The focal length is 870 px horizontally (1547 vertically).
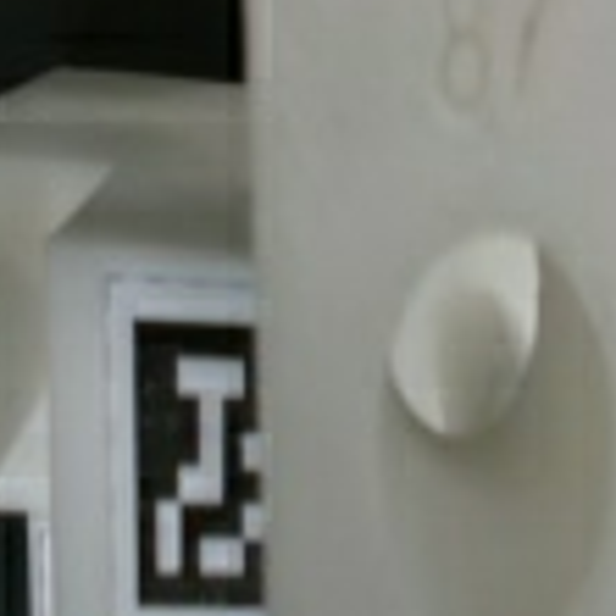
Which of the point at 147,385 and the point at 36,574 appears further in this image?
the point at 36,574

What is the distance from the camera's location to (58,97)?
17.2 centimetres

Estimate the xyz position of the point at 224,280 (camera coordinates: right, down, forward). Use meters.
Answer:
(-0.010, -0.002, 0.103)

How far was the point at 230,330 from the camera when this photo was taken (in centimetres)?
10.4

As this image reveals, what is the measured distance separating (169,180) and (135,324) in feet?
0.079

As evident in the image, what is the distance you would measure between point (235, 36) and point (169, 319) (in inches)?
4.01

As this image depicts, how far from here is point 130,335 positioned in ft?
0.343

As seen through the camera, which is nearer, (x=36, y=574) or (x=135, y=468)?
(x=135, y=468)

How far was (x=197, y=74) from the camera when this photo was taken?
0.658ft

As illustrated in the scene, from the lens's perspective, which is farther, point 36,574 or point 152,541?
point 36,574

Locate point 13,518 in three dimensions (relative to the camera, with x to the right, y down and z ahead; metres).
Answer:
(-0.069, 0.028, 0.217)

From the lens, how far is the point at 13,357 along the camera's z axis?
12.5 centimetres

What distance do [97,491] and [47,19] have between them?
0.109 metres

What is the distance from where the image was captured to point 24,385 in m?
0.128

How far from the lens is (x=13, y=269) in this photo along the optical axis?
0.133m

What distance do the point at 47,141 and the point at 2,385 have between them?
2.9 centimetres

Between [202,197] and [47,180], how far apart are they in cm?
2.7

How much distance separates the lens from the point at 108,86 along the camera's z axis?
0.607 feet

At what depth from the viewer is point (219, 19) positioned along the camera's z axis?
199mm

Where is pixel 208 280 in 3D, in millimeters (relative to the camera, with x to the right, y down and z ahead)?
(-11, -2, 103)
